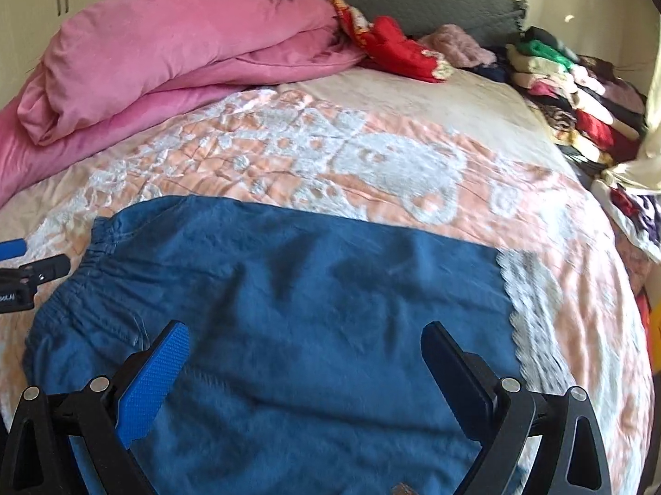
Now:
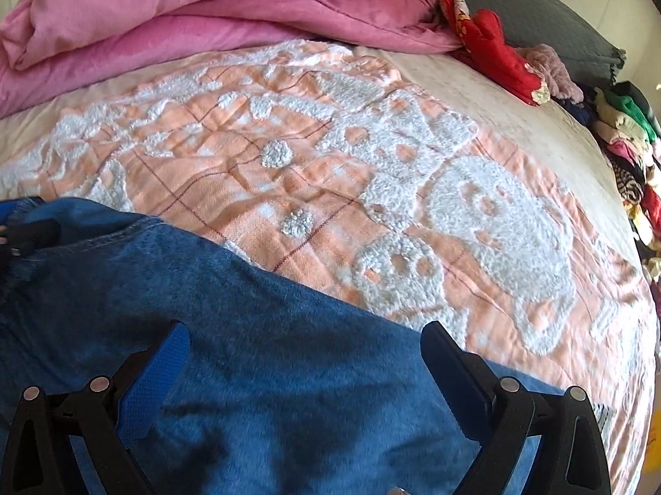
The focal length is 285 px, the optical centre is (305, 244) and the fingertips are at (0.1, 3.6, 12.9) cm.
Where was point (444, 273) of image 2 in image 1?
[344, 192]
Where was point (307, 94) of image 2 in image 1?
[250, 128]
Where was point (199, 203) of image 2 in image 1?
[207, 190]
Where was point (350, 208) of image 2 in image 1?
[283, 174]
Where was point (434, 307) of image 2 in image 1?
[341, 207]
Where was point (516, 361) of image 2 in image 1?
[411, 226]
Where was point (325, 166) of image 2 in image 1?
[268, 161]
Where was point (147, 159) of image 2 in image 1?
[171, 179]
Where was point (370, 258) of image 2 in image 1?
[299, 194]
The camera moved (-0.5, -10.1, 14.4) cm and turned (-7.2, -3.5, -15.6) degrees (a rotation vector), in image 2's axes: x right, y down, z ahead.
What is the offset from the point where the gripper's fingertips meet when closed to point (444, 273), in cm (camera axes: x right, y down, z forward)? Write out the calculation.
Same point in image 1: (344, 192)
Lens distortion: small
Without the rotation = (344, 192) rotated by (7.2, 3.5, 15.6) degrees = (381, 169)
Shift in y = 169 - 273 = -104 px
Pixels from centre = 169 - 244 = -75 px
Depth = (focal length × move down - pixels from centre × move ahead) / shift = (285 × (-10.1) - (-75) × 14.4) / (-104) = (-2878.5 - (-1080)) / (-104) = -1798.5 / (-104) = 17.3 cm
Right of the camera ≈ 9.3 cm
Down from the camera ≈ 1.9 cm
From the fingertips = (right, down, depth) - fingertips = (9.3, 1.9, 17.3) - (0.1, 3.6, 12.9) = (9.2, -1.7, 4.4) cm
Between the fingers? no
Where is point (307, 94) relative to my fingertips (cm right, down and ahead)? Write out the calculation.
Same point in image 1: (250, 128)
Lens distortion: large, but it has little effect on this depth
Without the rotation = (250, 128) rotated by (7.2, 3.5, 15.6) degrees = (305, 76)
Shift in y = 76 - 94 = -18 px
Pixels from centre = 76 - 244 = -168 px
Depth = (focal length × move down - pixels from centre × move ahead) / shift = (285 × (-10.1) - (-168) × 14.4) / (-18) = (-2878.5 - (-2419.2)) / (-18) = -459.3 / (-18) = 25.5 cm
Right of the camera ≈ 0.3 cm
Down from the camera ≈ -14.9 cm
From the fingertips = (right, down, depth) - fingertips = (0.3, -14.9, 25.5) - (0.1, 3.6, 12.9) = (0.2, -18.5, 12.6) cm
Between the fingers? no
